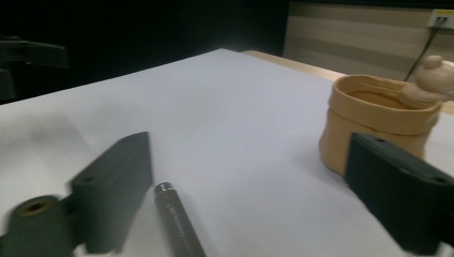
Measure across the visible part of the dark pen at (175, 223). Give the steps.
Actual span ≈ 1.7 cm
Edge pixels: (165, 228), (188, 218)
Span in pixels = √((188 − 165)² + (228 − 218)²) = 25 px
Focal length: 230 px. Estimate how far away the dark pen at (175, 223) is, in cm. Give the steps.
Depth = focal length × actual span ÷ span in pixels = 230 × 1.7 ÷ 25 = 15.6 cm
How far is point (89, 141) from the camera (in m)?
0.28
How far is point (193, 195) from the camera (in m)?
0.20
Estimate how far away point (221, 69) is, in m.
0.47
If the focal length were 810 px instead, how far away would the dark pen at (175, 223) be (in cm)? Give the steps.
Depth = focal length × actual span ÷ span in pixels = 810 × 1.7 ÷ 25 = 55.1 cm
